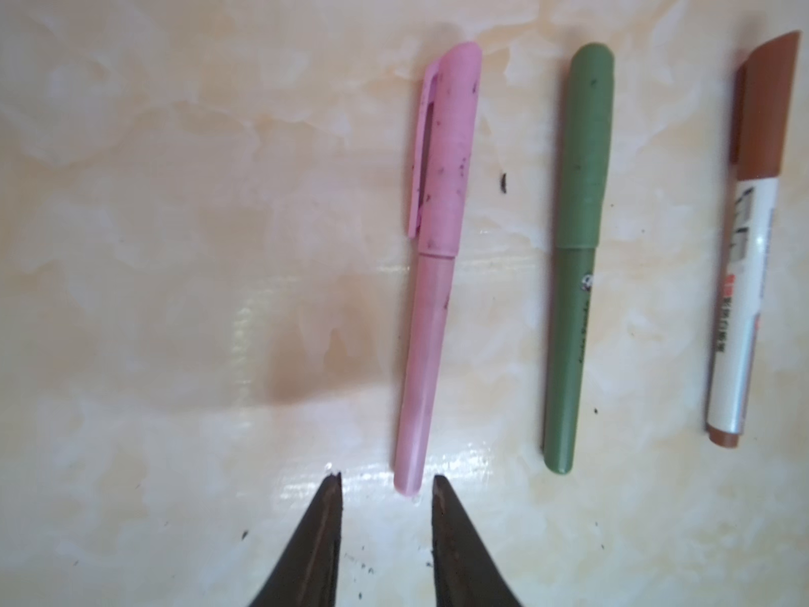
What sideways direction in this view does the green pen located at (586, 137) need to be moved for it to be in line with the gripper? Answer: left
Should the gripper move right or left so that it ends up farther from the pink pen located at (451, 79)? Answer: left
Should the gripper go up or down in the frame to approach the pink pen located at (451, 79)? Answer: up
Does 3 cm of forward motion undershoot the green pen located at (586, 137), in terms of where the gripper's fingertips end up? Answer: yep
